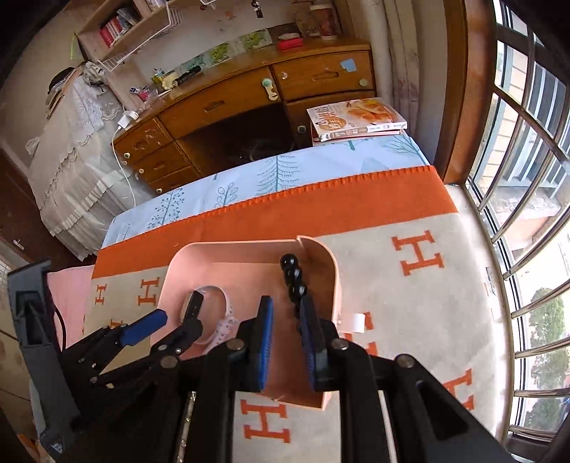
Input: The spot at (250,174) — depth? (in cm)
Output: The depth of the spot at (250,174) is 31.8 centimetres.
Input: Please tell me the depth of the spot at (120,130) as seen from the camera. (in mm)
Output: The camera is separated from the spot at (120,130) by 722 millimetres.
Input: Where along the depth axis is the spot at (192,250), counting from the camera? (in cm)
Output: Relative to the camera, the spot at (192,250) sits at a depth of 22.0 centimetres.
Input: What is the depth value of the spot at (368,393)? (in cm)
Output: From the lens, the spot at (368,393) is about 5.0 centimetres away.
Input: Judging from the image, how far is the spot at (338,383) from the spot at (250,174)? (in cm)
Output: The Euclidean distance from the spot at (338,383) to the spot at (250,174) measures 30.7 centimetres.
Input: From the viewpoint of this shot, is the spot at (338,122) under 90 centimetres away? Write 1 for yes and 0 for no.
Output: 1
